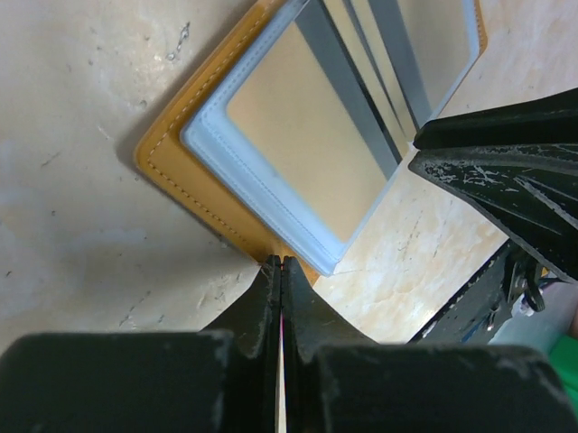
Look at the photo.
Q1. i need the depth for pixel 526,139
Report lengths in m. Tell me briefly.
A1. Approximately 0.139 m.

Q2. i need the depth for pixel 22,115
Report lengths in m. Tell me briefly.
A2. Approximately 0.087 m.

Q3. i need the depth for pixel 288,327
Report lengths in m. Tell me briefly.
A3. Approximately 0.085 m.

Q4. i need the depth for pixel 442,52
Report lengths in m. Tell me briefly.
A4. Approximately 0.170 m.

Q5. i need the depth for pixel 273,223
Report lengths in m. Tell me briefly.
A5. Approximately 0.137 m.

